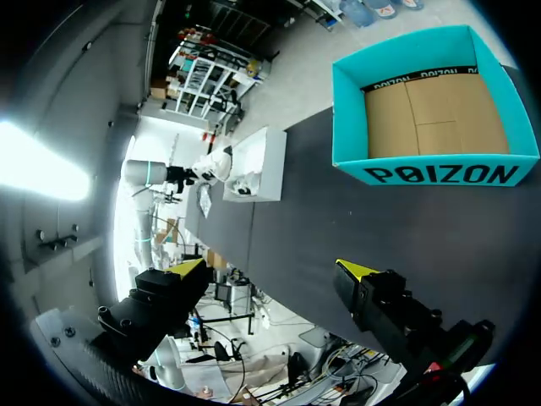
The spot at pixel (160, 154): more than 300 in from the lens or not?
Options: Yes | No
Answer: No
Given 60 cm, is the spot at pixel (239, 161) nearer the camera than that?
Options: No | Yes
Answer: No
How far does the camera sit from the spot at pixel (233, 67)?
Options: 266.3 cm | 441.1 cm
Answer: 266.3 cm
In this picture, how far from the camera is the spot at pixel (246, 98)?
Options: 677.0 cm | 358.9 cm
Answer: 358.9 cm
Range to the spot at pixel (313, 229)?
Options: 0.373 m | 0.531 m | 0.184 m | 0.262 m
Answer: 0.531 m
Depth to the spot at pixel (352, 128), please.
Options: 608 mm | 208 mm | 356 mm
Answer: 356 mm
